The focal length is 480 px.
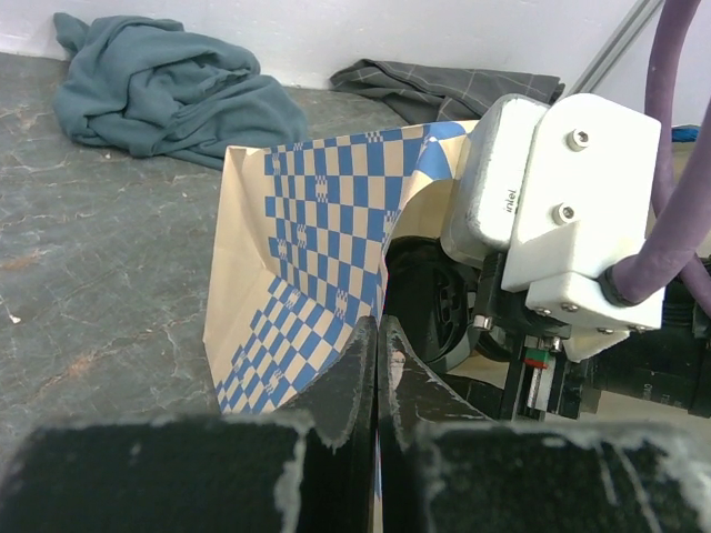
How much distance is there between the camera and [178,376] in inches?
14.17

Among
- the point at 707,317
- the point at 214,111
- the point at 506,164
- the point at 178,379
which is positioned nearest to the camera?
the point at 506,164

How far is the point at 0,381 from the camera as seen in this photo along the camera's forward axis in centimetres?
32.1

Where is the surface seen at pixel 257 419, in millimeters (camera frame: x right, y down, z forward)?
(-7, 11, 35)

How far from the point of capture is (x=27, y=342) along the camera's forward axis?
1.119ft

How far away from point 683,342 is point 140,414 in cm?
32.4

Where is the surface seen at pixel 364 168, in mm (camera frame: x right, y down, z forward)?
(3, -28, 138)

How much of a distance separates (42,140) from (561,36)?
780mm

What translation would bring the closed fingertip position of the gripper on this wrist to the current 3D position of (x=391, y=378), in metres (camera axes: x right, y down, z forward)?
(0.000, 0.003, -0.053)

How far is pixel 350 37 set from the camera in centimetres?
66.8

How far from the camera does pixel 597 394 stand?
17.8 cm

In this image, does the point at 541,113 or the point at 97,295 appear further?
the point at 97,295

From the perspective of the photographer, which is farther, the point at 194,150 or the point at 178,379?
the point at 194,150

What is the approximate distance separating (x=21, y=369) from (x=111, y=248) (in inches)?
4.60

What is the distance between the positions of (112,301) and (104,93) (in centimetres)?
20.6

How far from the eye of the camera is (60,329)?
13.94 inches

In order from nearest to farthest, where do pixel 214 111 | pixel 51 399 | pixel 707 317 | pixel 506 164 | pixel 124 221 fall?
1. pixel 506 164
2. pixel 707 317
3. pixel 51 399
4. pixel 124 221
5. pixel 214 111

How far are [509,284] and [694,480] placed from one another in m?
0.077

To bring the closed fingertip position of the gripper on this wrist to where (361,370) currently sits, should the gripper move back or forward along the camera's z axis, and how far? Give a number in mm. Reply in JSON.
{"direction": "back", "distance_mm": 49}

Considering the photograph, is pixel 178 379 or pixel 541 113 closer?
pixel 541 113

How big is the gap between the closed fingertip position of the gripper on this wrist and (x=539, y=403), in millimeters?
57

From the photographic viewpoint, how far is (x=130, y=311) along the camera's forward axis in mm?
379

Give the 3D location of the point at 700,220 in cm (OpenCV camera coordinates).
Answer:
(5.5, -0.7, 7.3)

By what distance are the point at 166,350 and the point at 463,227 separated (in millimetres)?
314

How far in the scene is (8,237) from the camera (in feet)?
1.264

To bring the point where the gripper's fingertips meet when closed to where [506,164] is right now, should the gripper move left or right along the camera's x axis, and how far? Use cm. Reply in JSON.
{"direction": "right", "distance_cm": 2.8}

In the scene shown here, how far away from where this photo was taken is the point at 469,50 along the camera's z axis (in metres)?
0.759
